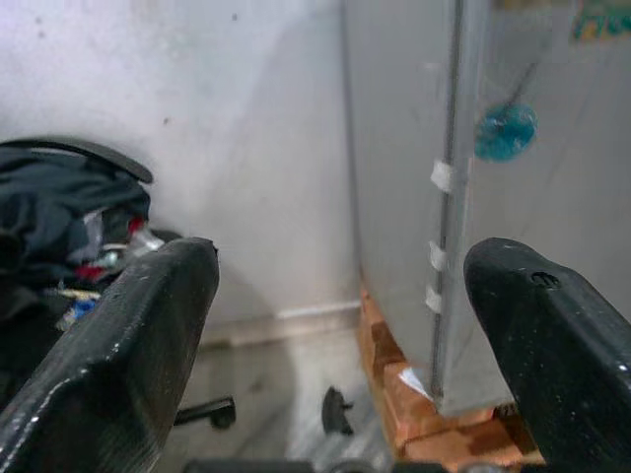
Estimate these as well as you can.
In this image, is the spot at pixel x=100, y=29 over 500 millimetres away from the camera? Reply YES or NO. -> YES
Please determine how far apart the spot at pixel x=134, y=98 and the spot at pixel x=309, y=358 are. Tell me briefly. -> About 770 millimetres.
closer one? the spot at pixel x=196, y=37 / the spot at pixel x=561, y=315
Tell me briefly. -> The spot at pixel x=561, y=315.
How far does the spot at pixel x=100, y=29 sit from the spot at pixel x=498, y=142? Tell me briefly. -> It comes to 751 millimetres.
Camera distance of the spot at pixel x=309, y=358? Tell me briefly. -> Estimated at 1110 millimetres.
depth check: the spot at pixel x=134, y=98 vs the spot at pixel x=498, y=142, which is farther
Tell me briefly. -> It would be the spot at pixel x=134, y=98.
Work out how far the spot at pixel x=39, y=133 is from the camera's viewpoint. Tell me briefly. -> Approximately 842 millimetres.
If you stretched a string from the spot at pixel x=39, y=133 straight to the spot at pixel x=561, y=315, how long would it be? Tell me briefly. -> About 1023 millimetres, straight-line.
